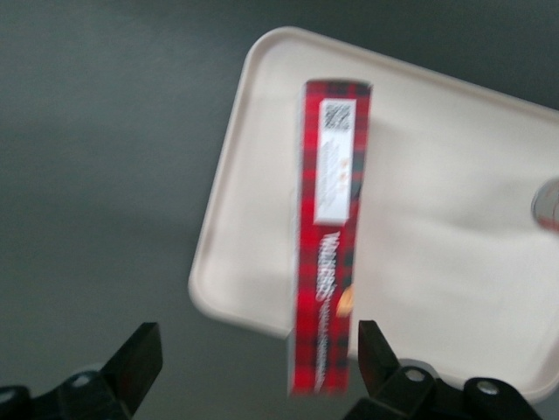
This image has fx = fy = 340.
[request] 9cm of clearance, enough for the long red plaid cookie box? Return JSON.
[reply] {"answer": true}
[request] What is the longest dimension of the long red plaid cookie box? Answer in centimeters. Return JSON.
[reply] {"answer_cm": 21.2}
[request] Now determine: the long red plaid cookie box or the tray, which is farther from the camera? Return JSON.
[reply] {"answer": "tray"}
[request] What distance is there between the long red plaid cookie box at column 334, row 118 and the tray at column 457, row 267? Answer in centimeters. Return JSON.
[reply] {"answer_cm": 21.1}
